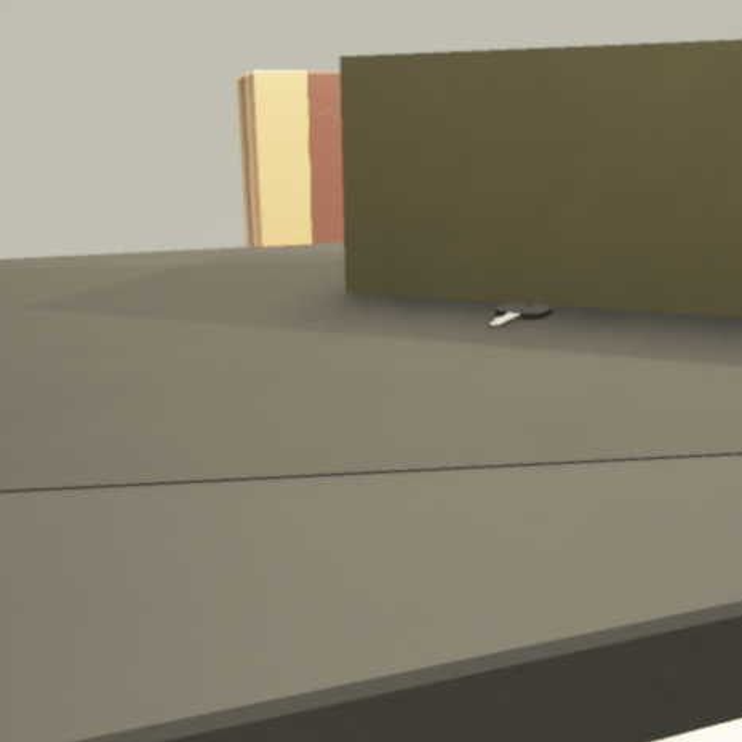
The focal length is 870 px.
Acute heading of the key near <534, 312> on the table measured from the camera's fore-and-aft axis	32 deg
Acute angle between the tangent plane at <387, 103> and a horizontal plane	90 deg
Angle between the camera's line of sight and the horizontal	15 deg
